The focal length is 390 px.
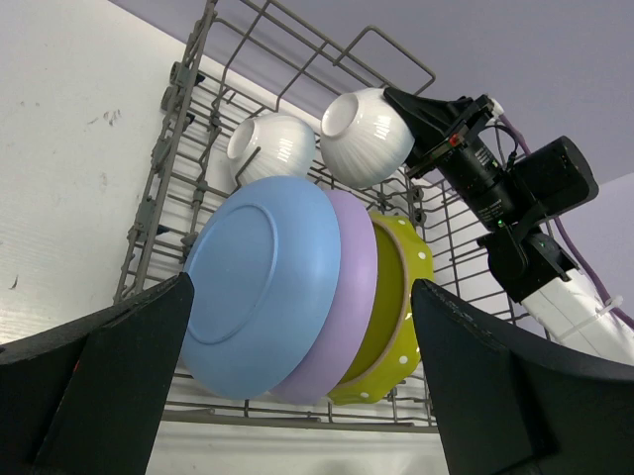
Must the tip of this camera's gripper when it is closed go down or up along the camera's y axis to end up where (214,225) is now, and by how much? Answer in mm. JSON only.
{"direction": "up", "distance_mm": 32}

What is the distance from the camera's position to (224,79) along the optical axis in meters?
0.549

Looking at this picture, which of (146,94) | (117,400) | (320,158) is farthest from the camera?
(320,158)

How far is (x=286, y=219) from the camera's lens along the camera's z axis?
29.8cm

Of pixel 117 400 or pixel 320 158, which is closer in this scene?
pixel 117 400

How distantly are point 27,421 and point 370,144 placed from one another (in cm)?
37.9

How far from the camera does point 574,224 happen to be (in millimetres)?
862

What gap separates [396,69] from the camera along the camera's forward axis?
0.578 m

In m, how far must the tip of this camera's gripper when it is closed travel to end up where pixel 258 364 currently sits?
0.147

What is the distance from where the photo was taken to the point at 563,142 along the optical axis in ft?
1.251

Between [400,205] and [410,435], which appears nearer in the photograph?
[410,435]

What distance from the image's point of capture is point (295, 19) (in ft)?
1.606

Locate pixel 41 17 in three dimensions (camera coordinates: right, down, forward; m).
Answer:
(-0.315, -0.256, 0.441)

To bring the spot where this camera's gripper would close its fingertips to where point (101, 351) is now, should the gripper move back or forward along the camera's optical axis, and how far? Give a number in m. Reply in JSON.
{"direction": "back", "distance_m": 0.060}

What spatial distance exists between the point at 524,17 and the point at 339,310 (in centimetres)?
48.6

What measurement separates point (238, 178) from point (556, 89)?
0.522 m

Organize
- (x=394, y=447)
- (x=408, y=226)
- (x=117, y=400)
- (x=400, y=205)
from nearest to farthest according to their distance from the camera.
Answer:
1. (x=117, y=400)
2. (x=408, y=226)
3. (x=394, y=447)
4. (x=400, y=205)

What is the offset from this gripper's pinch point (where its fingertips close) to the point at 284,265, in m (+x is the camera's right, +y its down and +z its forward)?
(-0.016, 0.001, 0.130)

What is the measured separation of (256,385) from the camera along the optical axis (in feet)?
0.913

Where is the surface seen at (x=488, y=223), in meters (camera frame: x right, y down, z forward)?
(0.202, -0.020, 0.449)

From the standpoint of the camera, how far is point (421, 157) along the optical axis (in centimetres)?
42.6

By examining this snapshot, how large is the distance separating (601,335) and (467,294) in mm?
404

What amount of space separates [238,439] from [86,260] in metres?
0.246

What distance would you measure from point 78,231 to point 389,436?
47.3cm

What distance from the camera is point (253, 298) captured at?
286mm

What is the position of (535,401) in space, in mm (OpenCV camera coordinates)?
(37, 28, 65)

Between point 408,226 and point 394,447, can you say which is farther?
point 394,447
